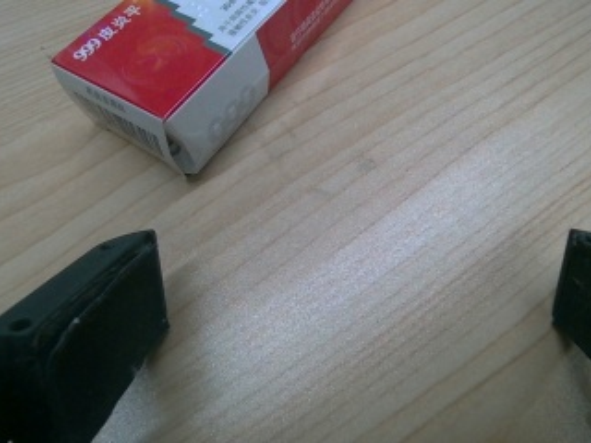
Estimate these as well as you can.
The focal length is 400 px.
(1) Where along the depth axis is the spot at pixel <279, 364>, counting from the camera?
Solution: 9 centimeters.
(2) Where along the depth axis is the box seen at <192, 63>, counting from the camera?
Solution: 10 centimeters.
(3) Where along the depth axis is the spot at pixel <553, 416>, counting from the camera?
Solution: 8 centimeters.
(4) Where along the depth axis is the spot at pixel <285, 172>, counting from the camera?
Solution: 11 centimeters.
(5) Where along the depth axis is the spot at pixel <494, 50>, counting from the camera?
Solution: 13 centimeters.
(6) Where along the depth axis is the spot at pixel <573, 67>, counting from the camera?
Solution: 13 centimeters.
